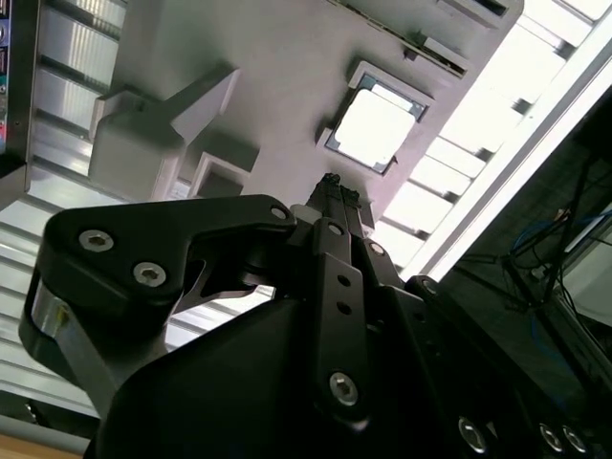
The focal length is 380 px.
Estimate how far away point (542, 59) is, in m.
0.244
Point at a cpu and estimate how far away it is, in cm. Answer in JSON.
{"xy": [373, 125], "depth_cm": 25.0}
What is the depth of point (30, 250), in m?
0.343
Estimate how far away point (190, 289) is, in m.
0.096
